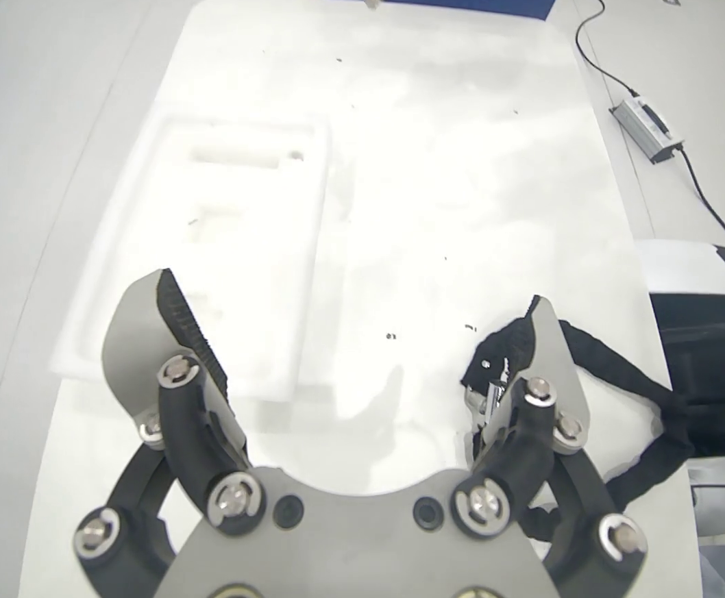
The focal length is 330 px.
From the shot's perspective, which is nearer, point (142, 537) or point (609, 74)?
point (142, 537)

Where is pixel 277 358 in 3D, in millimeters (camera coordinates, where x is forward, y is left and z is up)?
(272, 70, -49)

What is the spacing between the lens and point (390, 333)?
1.074 feet

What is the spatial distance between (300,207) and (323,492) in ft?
0.975

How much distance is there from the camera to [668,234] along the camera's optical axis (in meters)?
1.093

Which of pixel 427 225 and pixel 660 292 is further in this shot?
pixel 660 292

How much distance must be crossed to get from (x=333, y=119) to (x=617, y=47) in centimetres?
183.4

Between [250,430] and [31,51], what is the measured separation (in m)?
1.957

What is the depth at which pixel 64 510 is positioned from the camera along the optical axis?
0.861ft

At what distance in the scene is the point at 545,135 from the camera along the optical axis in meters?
0.416

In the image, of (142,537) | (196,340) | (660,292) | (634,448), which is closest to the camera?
(142,537)

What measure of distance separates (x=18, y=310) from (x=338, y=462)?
1157mm

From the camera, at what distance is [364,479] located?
287 mm

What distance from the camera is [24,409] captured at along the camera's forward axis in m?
0.816

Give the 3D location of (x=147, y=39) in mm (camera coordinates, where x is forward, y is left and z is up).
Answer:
(1216, 884, 1064)

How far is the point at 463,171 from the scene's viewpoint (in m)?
0.393

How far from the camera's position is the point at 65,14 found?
124.8cm
